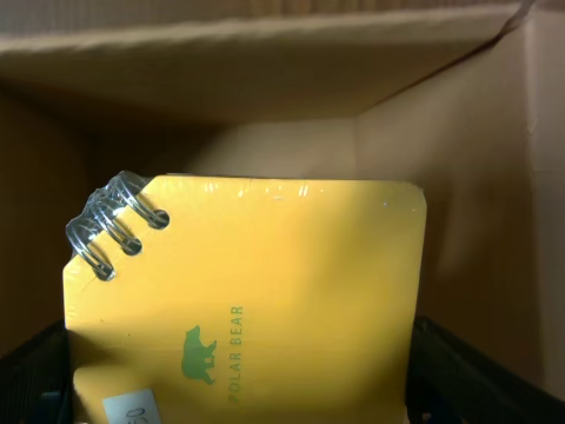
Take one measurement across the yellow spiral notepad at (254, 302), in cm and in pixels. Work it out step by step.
Physical size ~ 7.3 cm
Endpoints: (65, 296), (415, 308)
Apparent size = sqrt((415 - 65)**2 + (308 - 296)**2) = 350 px
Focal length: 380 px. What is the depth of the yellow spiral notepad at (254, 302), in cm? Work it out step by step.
Depth = focal length * physical size / apparent size = 380 * 7.3 / 350 = 7.9 cm
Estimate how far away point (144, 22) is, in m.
0.182
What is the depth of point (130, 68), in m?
0.098
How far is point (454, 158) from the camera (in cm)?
12.1
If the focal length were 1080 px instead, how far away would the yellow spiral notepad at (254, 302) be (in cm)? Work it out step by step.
Depth = focal length * physical size / apparent size = 1080 * 7.3 / 350 = 22.5 cm
